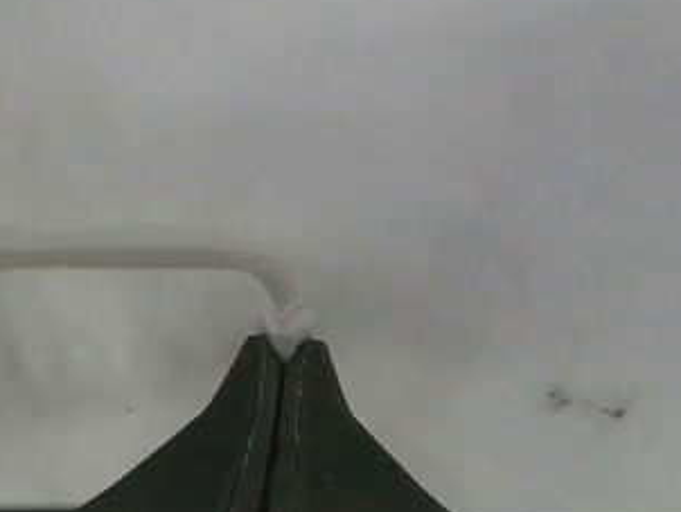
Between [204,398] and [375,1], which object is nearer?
[375,1]

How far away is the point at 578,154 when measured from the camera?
0.144 m

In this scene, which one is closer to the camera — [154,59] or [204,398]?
[154,59]

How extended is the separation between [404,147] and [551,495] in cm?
7.6

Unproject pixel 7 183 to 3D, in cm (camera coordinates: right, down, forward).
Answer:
(-5.7, -1.2, 14.9)

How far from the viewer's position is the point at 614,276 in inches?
6.04

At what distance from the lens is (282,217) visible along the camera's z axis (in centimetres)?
15.0

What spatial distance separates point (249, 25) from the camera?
0.137 m

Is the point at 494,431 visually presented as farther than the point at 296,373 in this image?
Yes

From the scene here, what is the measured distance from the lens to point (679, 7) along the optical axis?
5.26 inches

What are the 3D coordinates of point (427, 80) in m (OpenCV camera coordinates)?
(0.014, -0.028, 0.139)

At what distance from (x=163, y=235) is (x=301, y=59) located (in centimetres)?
3.9

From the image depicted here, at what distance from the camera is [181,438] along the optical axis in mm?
99

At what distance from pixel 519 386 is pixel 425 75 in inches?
2.40

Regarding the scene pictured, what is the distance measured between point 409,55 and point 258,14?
0.080 feet

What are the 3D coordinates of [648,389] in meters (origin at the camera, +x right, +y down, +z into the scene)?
(0.057, 0.024, 0.163)

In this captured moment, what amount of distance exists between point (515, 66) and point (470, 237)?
30 millimetres

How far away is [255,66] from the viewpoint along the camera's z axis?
139 mm

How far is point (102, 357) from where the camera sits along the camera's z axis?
16.2cm

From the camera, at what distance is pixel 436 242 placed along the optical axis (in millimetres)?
151
